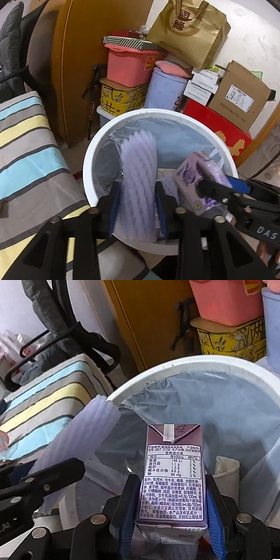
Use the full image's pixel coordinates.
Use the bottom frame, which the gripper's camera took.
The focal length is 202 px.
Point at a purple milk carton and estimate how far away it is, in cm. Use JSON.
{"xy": [173, 469], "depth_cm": 10.6}
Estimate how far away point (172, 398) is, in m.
0.265
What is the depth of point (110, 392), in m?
0.501
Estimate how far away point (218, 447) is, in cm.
27.4
